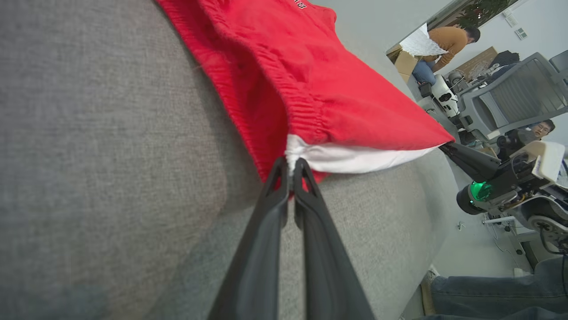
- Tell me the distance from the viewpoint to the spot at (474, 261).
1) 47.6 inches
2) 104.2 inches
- 1
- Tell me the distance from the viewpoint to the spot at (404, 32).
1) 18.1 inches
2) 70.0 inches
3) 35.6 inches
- 3
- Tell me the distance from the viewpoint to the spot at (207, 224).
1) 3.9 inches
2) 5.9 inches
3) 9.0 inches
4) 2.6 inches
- 1
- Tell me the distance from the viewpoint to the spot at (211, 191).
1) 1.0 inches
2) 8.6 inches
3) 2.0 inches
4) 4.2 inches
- 4
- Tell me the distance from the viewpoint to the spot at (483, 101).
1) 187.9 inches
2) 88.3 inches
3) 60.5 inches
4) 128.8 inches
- 3
